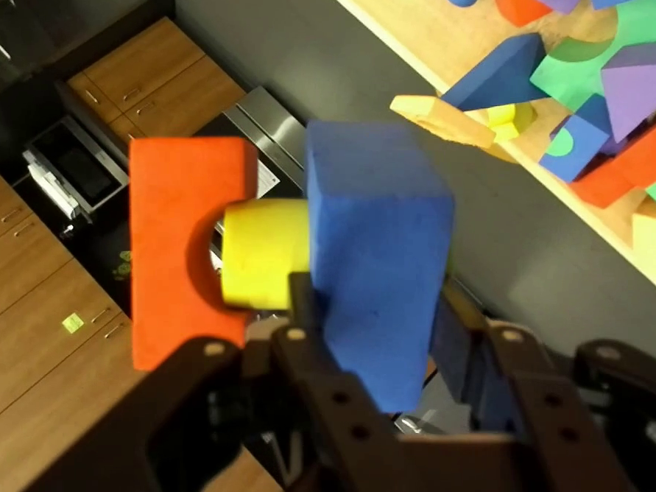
Along the viewing direction, how far away is point column 330, row 23? -> 207cm
Along the viewing direction, how far away is point column 538, row 320? -> 257cm
Along the viewing direction, how far away is point column 209, row 157? -> 17cm
Along the viewing direction, how far away is point column 188, row 374? -> 11cm
Along the viewing direction, how far away is point column 512, row 309? -> 267cm
Along the viewing direction, how far away is point column 523, row 293? -> 253cm
Compute the depth of point column 483, row 106 in camera coordinates. -> 53cm
Estimate the distance that separates point column 512, row 309 and point column 483, row 106. -> 230cm
